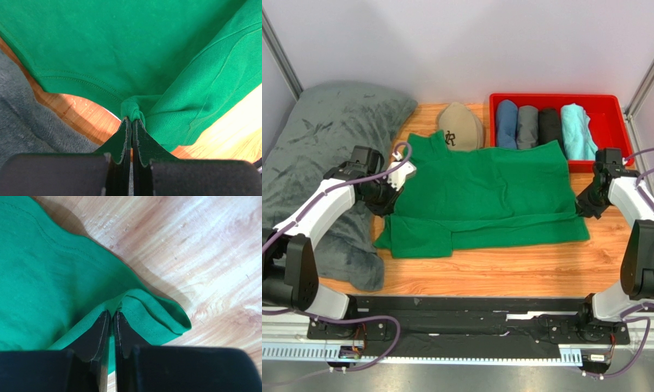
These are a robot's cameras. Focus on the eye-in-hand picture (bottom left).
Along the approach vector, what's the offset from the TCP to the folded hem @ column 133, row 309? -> Approx. 24 millimeters
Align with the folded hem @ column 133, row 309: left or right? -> Right
